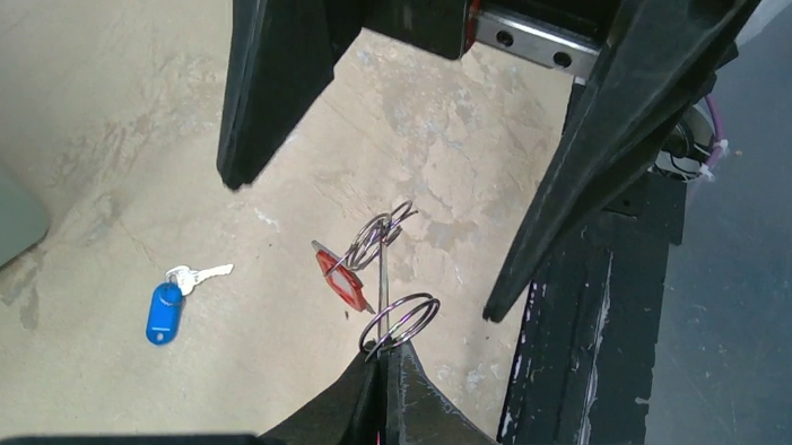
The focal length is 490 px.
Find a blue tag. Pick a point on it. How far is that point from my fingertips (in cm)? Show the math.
Where the fingertips would meet: at (389, 344), depth ~ 14.8 cm
Blue tag: at (166, 297), depth ~ 37.8 cm
Forward = object depth - fingertip depth = 37.8 - 14.8 = 23.0 cm
Right of the fingertips ~ -18.7 cm
Down from the fingertips ~ 0.1 cm
Distance = sqrt(forward**2 + right**2 + down**2) = sqrt(23.0**2 + (-18.7)**2 + 0.1**2) = 29.6 cm
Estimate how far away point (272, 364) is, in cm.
37.8
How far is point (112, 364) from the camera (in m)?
0.36
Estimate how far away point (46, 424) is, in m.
0.35
